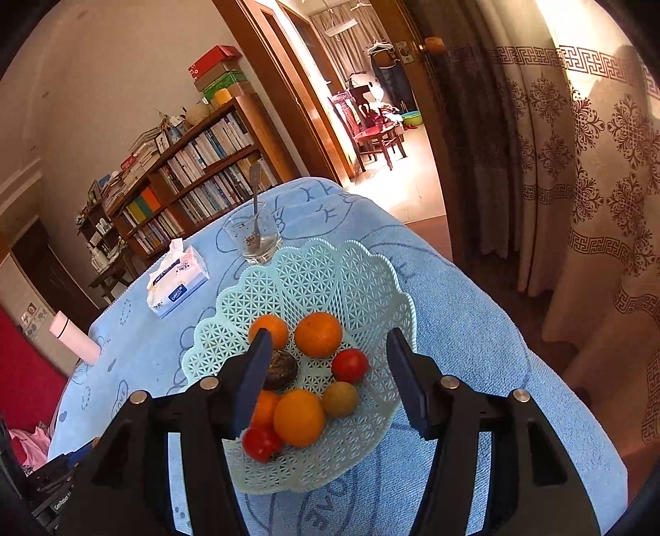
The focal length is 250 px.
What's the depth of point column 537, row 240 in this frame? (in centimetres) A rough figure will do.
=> about 61 cm
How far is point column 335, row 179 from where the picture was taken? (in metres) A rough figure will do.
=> about 1.41 m
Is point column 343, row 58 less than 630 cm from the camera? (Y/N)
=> Y
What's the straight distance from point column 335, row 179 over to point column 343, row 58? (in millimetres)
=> about 4060 mm
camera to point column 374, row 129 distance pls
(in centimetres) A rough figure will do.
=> about 255 cm
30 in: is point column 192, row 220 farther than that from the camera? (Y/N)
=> Y
